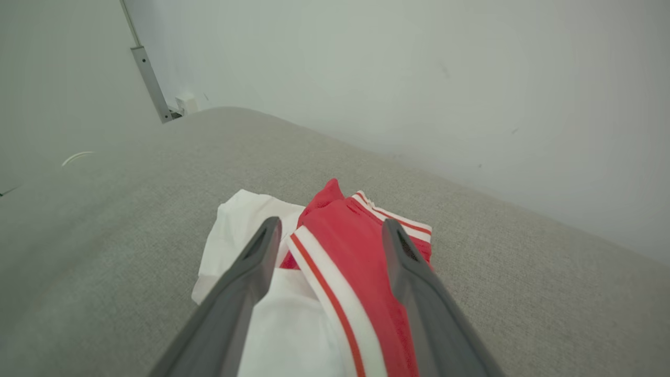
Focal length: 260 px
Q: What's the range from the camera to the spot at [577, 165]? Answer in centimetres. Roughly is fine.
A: approx. 44 centimetres
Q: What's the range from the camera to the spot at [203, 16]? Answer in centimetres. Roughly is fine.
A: approx. 78 centimetres
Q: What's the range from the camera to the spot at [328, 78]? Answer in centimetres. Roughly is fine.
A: approx. 64 centimetres
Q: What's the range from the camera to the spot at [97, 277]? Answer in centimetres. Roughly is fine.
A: approx. 22 centimetres
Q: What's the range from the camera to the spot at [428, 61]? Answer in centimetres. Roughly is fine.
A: approx. 49 centimetres
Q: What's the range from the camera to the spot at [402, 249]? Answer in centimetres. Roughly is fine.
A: approx. 9 centimetres
